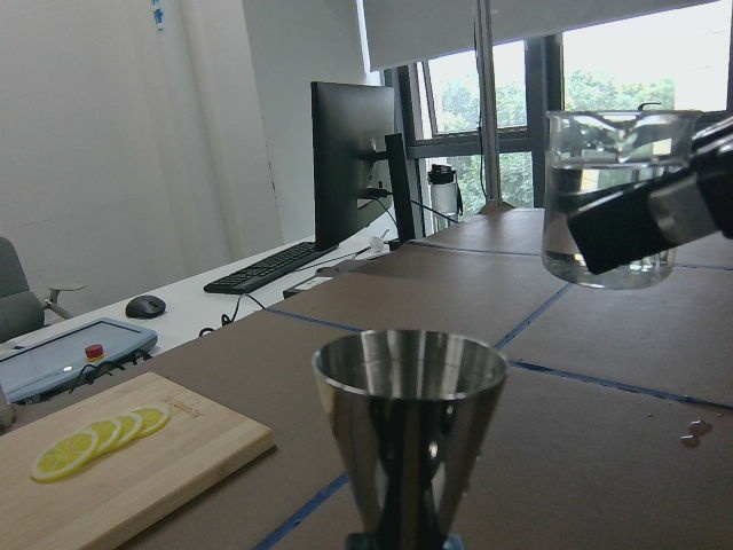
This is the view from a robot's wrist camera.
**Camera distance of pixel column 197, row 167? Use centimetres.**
263.3cm.

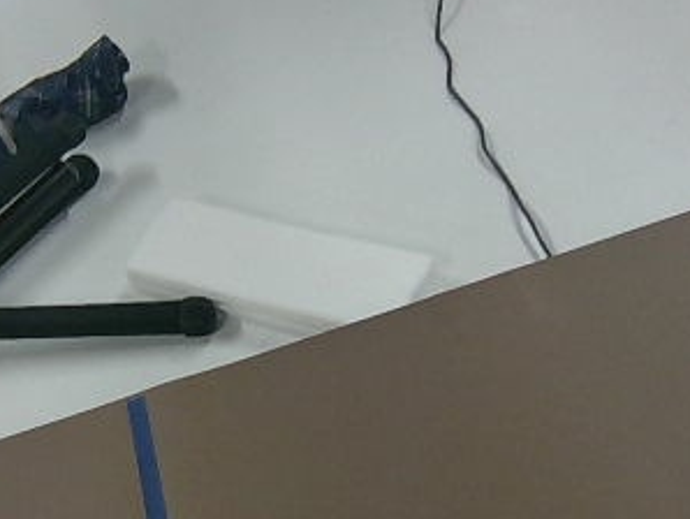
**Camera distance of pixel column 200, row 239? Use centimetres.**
76.4cm.

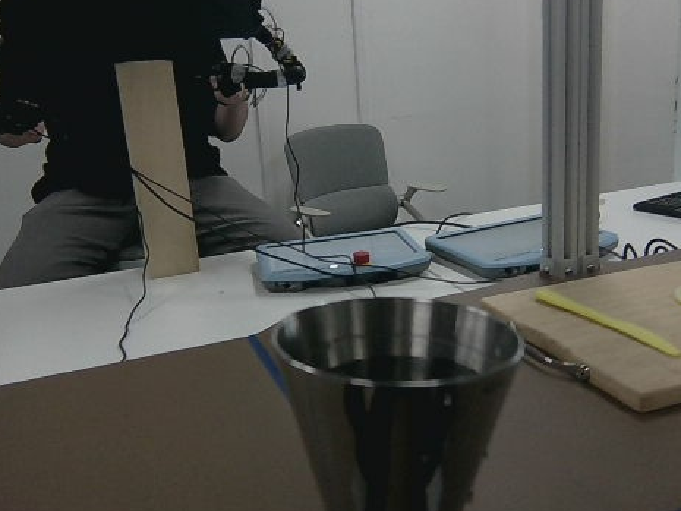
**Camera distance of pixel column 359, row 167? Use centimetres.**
258.3cm.

